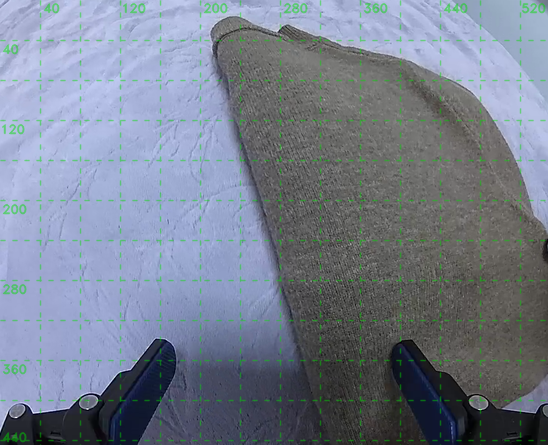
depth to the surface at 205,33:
8.3 in
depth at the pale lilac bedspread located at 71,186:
5.7 in
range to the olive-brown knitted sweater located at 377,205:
5.0 in
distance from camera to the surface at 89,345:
4.3 in
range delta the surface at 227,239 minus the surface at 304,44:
-1.7 in
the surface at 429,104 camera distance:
6.9 in
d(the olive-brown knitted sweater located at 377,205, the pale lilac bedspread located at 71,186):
6.8 in
